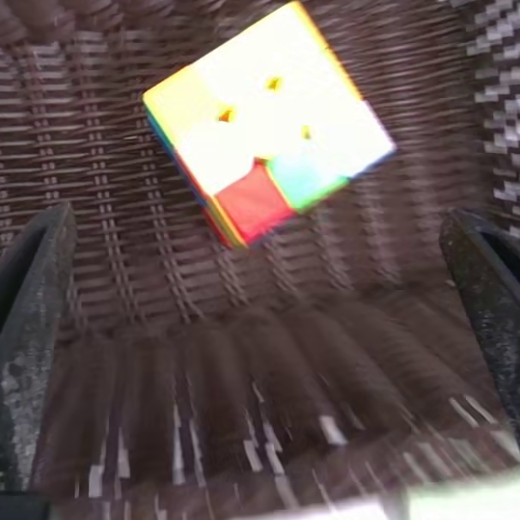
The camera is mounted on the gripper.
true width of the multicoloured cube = 63 mm
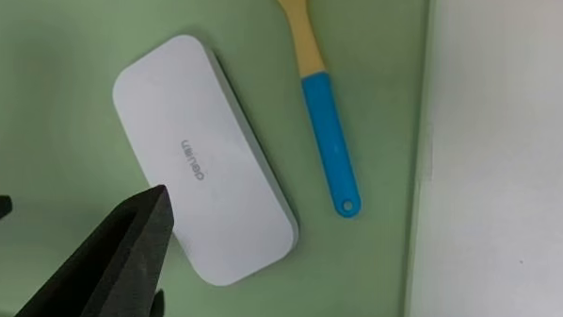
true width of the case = 60 mm
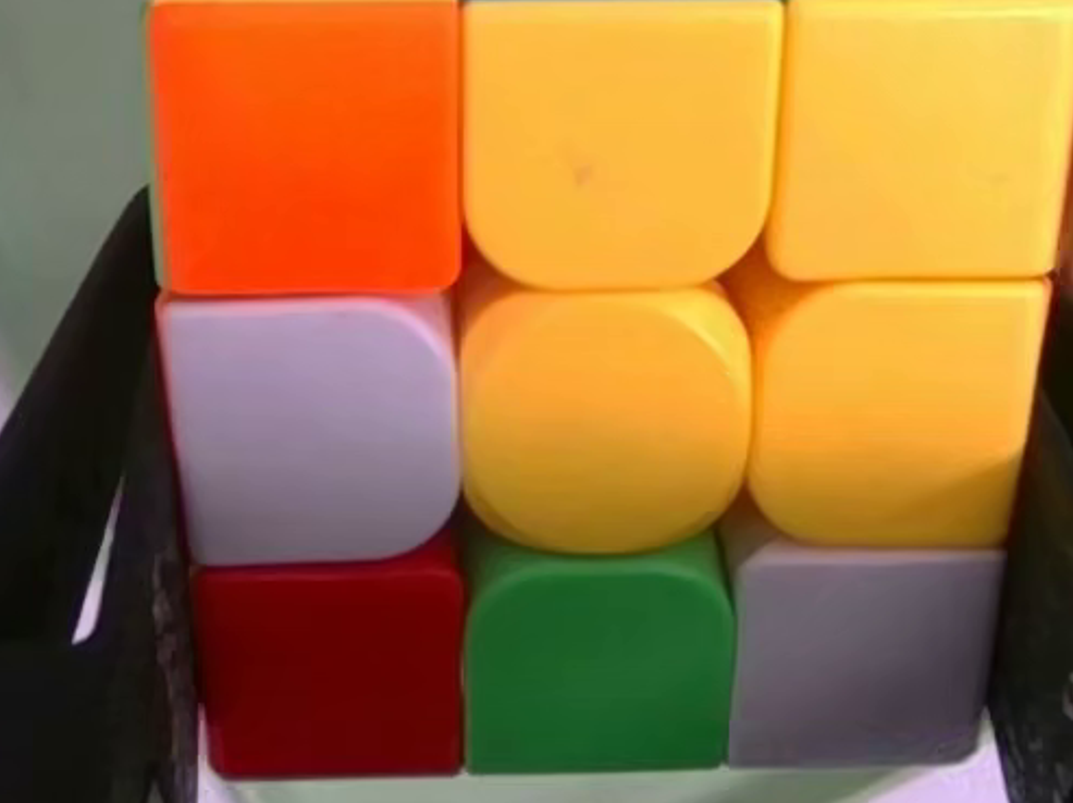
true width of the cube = 21 mm
